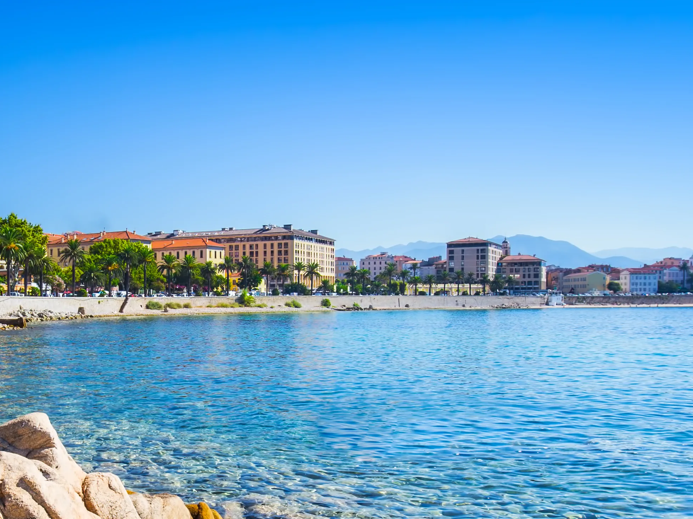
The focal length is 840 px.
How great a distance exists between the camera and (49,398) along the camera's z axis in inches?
1062

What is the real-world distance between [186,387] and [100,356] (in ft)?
56.7

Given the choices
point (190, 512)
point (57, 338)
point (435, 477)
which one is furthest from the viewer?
point (57, 338)

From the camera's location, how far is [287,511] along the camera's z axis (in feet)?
44.7

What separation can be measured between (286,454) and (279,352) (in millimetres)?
38341

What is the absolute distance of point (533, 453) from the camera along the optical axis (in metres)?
20.1

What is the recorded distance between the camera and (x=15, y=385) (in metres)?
30.4

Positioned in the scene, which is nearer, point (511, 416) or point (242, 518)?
point (242, 518)

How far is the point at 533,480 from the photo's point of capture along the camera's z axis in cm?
1704

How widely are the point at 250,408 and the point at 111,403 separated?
458 centimetres

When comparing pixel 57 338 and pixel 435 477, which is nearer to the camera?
pixel 435 477

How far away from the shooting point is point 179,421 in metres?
23.0

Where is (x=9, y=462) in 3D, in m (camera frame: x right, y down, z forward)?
(-3.23, 1.96, 7.53)

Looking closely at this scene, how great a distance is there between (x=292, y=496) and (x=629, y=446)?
33.3 ft

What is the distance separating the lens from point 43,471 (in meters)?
7.78

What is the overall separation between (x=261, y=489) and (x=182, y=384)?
1924cm

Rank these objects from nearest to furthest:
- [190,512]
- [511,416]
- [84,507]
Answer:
[84,507] < [190,512] < [511,416]

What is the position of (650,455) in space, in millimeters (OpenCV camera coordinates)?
(6366, 4455, 20711)

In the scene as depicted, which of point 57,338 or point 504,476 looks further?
point 57,338

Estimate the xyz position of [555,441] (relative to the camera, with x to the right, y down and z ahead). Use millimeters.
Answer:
(4712, 4492, 21977)

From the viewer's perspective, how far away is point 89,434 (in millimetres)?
19860

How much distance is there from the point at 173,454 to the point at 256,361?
3065 cm

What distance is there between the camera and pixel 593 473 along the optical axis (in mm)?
18103
